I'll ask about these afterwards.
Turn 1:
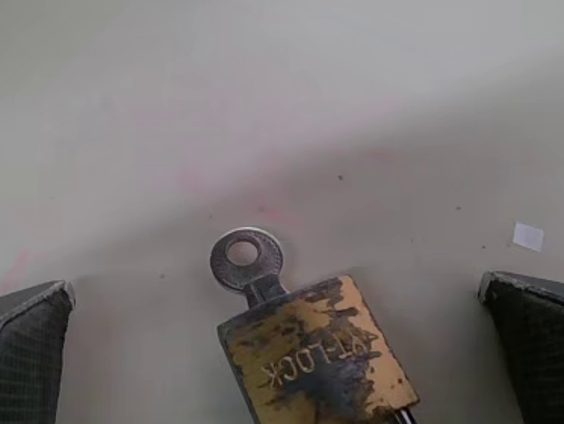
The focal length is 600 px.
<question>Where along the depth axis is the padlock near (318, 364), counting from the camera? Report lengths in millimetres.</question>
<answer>Maybe 86 mm.</answer>
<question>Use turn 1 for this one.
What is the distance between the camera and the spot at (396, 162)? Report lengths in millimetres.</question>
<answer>It's about 118 mm away.</answer>
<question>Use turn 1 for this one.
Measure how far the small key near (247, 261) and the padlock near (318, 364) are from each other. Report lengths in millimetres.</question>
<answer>28 mm</answer>
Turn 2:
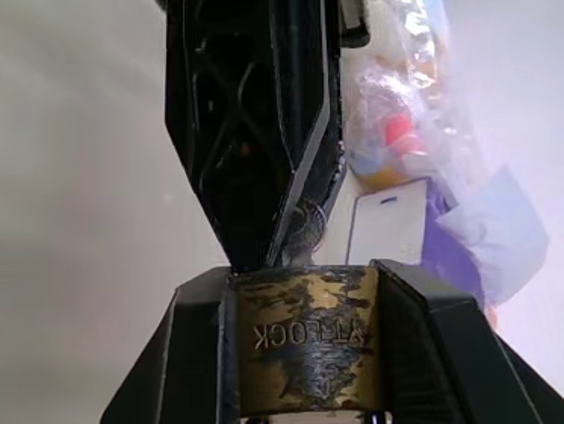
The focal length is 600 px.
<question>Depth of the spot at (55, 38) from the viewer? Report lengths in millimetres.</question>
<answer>It's roughly 222 mm from the lens.</answer>
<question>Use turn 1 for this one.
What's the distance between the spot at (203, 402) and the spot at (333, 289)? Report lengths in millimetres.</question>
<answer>My estimate is 28 mm.</answer>
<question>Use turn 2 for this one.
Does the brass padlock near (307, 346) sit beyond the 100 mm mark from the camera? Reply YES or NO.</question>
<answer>NO.</answer>
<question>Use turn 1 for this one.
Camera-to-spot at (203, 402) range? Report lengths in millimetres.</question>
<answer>Its depth is about 95 mm.</answer>
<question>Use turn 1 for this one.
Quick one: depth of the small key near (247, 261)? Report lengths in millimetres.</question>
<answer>I'd estimate 108 mm.</answer>
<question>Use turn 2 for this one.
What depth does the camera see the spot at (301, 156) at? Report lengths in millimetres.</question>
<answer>It's 97 mm away.</answer>
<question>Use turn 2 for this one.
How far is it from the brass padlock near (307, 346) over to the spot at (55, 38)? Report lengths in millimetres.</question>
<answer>Approximately 182 mm.</answer>
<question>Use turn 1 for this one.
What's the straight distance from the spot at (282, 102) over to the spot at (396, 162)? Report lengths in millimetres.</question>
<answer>Close to 26 mm.</answer>
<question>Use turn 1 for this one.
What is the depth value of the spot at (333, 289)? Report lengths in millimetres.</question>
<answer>Approximately 93 mm.</answer>
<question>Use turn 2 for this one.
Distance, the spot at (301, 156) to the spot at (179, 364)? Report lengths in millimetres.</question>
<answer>roughly 41 mm</answer>
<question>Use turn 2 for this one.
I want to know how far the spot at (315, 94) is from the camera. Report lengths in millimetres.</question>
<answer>Approximately 99 mm.</answer>
